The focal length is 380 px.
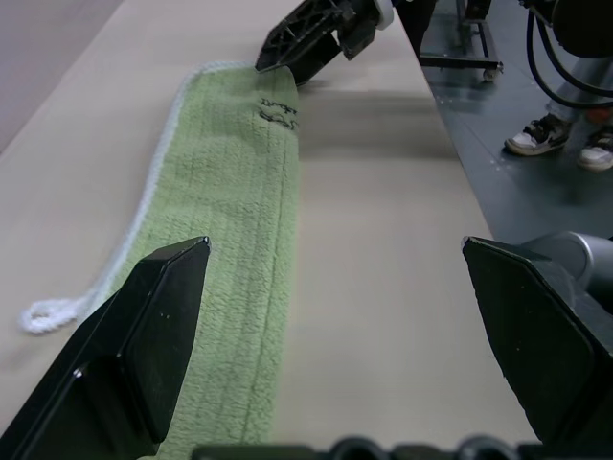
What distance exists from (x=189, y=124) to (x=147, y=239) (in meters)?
0.107

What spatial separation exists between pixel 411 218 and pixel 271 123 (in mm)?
125

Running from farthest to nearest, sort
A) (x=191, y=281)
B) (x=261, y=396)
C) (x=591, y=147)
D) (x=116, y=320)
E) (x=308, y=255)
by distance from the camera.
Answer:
(x=591, y=147)
(x=308, y=255)
(x=261, y=396)
(x=191, y=281)
(x=116, y=320)

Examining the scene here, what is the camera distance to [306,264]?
0.227 metres

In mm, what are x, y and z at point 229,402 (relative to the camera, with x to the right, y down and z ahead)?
(-35, 79, 174)

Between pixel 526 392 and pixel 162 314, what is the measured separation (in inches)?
2.91

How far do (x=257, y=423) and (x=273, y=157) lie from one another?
0.176m

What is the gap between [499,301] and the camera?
0.086 metres

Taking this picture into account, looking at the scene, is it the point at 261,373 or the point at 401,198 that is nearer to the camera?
the point at 261,373

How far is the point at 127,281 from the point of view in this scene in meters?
0.073

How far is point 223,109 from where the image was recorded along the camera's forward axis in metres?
0.295

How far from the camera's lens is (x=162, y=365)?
0.232 feet

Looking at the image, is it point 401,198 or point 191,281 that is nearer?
point 191,281

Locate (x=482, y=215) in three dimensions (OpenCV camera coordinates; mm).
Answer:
(120, -11, 256)

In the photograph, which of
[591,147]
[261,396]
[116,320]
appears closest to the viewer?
[116,320]

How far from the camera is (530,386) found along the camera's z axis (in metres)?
0.074

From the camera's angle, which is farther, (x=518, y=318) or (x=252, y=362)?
(x=252, y=362)

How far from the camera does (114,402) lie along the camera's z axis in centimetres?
6.1

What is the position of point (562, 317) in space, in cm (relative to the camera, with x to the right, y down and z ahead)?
(4.5, 1.5, 6.5)

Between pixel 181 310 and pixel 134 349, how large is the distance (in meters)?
0.021

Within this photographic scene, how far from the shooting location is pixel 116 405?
0.062 metres

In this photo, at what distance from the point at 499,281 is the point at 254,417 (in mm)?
130

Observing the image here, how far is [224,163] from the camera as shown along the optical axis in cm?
27.0
